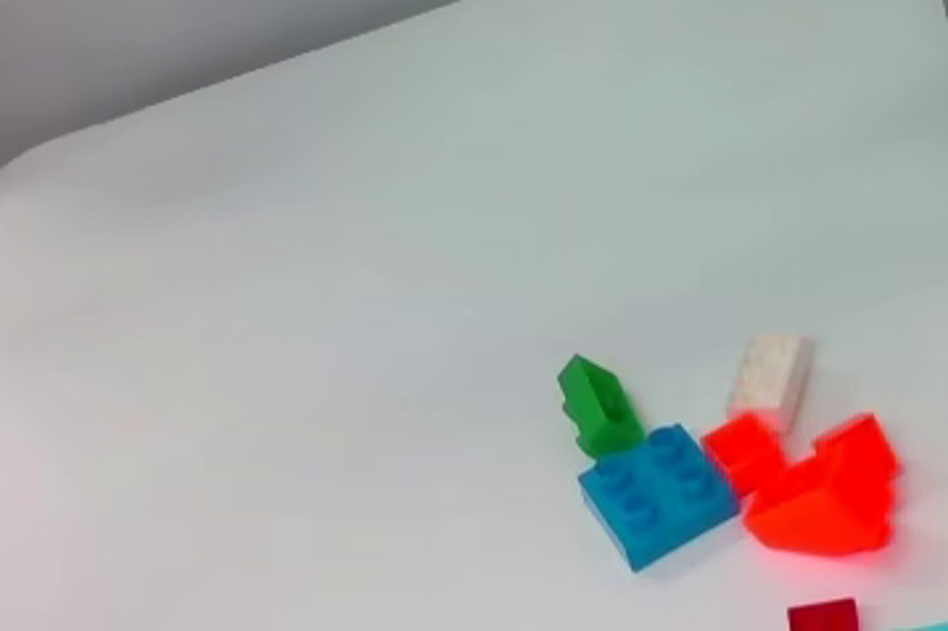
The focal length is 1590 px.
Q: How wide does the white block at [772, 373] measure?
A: About 18 millimetres.
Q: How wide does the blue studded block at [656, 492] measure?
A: About 31 millimetres.
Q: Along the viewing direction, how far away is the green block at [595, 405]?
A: About 435 millimetres.
